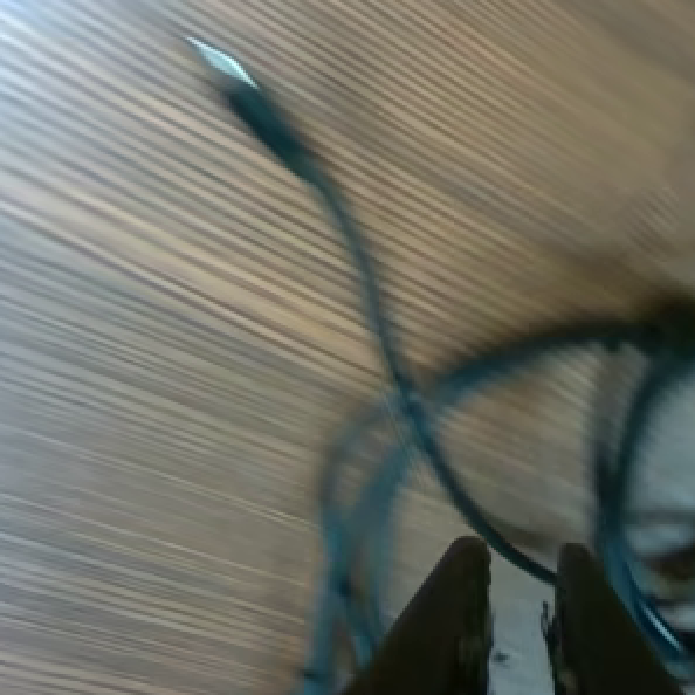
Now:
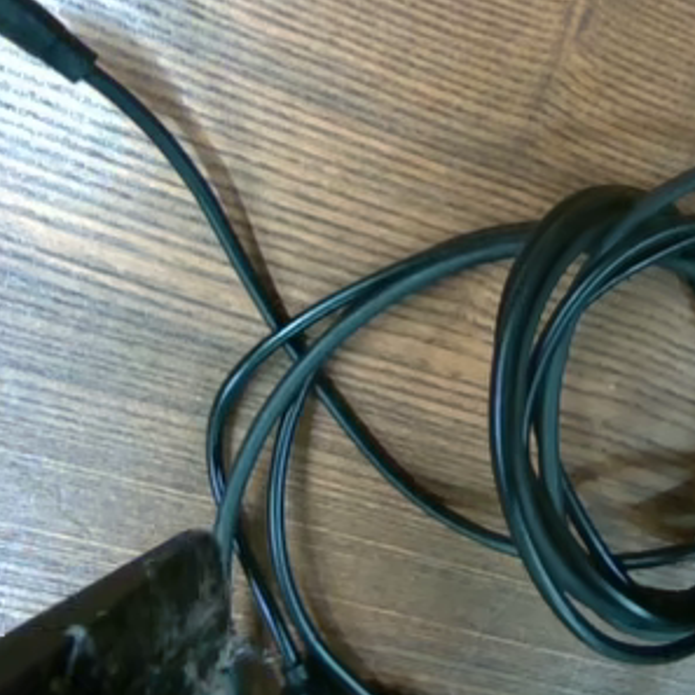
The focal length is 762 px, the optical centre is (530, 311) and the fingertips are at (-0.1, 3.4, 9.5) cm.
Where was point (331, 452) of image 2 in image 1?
[424, 493]
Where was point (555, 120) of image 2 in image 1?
[643, 236]
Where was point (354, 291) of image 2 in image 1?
[469, 361]
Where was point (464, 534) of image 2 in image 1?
[519, 567]
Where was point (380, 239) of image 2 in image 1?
[487, 316]
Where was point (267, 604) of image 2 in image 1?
[357, 621]
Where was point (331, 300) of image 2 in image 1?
[449, 367]
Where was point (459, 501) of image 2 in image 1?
[519, 539]
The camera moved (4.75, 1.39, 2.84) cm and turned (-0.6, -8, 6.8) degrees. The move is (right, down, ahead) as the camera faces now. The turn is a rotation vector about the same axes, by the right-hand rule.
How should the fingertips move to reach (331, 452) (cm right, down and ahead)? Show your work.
In image 1: (424, 493)
Lens distortion: small
Without the rotation = (424, 493) rotated by (0.6, 8, -6.8) degrees = (552, 488)
Shift in x = 552 − 331 = 221 px
Pixels from centre = 552 − 530 = 22 px
Depth = (focal length × move right − pixels from centre × move ahead) / shift = (762 × 4.75 − 22 × 2.84) / 221 = (3619.5 − 62.48) / 221 = 3557.02 / 221 = 16.1 cm
Right of the camera = (x − centre x) × depth / focal length = (331 − 530) × 16.1 / 762 = -4.2 cm
Down from the camera = (y − centre y) × depth / focal length = (452 − 311) × 16.1 / 762 = 3.0 cm
From the fingertips = (right, down, depth) − fingertips = (-4.2, 3.0, 16.1) − (-0.1, 3.4, 9.5) = (-4.1, -0.4, 6.6) cm
If I closed now, would that point be between the fingertips? no
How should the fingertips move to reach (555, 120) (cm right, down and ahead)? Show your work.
In image 1: (643, 236)
Lens distortion: small
Without the rotation = (643, 236) rotated by (0.6, 8, -6.8) degrees = (744, 206)
Shift in x = 744 − 555 = 189 px
Pixels from centre = 744 − 530 = 214 px
Depth = (focal length × move right − pixels from centre × move ahead) / shift = (762 × 4.75 − 214 × 2.84) / 189 = (3619.5 − 607.76) / 189 = 3011.74 / 189 = 15.9 cm
Right of the camera = (x − centre x) × depth / focal length = (555 − 530) × 15.9 / 762 = 0.5 cm
Down from the camera = (y − centre y) × depth / focal length = (120 − 311) × 15.9 / 762 = -4.0 cm
From the fingertips = (right, down, depth) − fingertips = (0.5, -4.0, 15.9) − (-0.1, 3.4, 9.5) = (0.6, -7.4, 6.4) cm
If I closed now, would that point be between the fingertips? no
